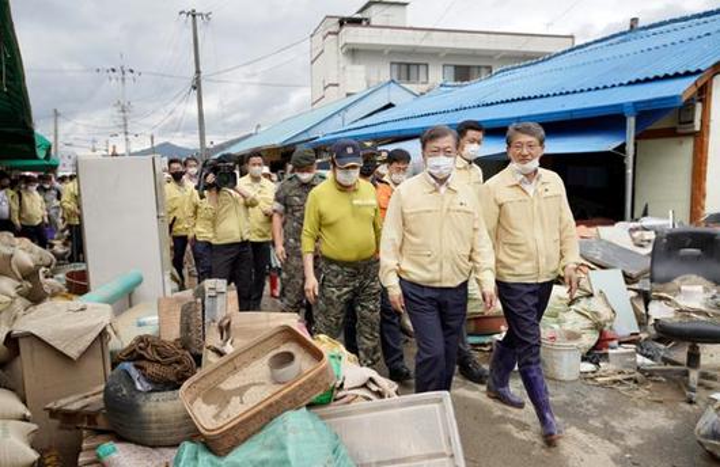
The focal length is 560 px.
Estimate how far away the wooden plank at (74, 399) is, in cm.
293.0
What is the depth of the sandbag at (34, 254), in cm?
441.8
